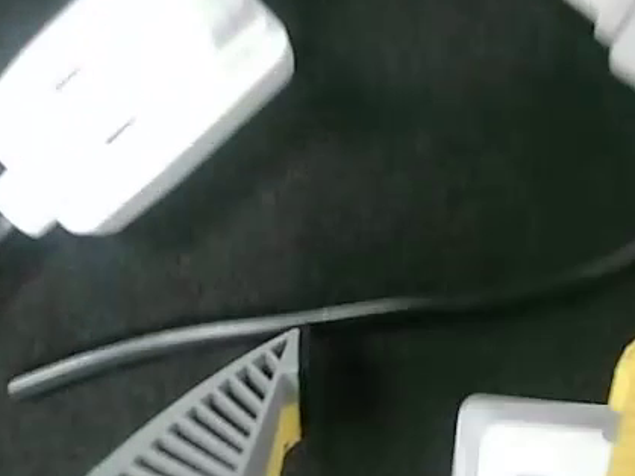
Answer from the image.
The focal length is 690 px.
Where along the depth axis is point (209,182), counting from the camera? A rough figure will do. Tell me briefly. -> 0.13 metres, roughly.
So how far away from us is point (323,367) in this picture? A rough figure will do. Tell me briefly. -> Its depth is about 0.13 metres.
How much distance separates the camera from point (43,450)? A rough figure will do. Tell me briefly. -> Roughly 0.13 metres from the viewpoint.
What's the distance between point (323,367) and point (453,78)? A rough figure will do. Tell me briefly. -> Approximately 0.06 metres.
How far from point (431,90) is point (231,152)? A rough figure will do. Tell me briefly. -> 0.04 metres
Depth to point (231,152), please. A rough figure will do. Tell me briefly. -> Roughly 0.13 metres.
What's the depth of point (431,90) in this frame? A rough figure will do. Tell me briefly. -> Looks like 0.12 metres.
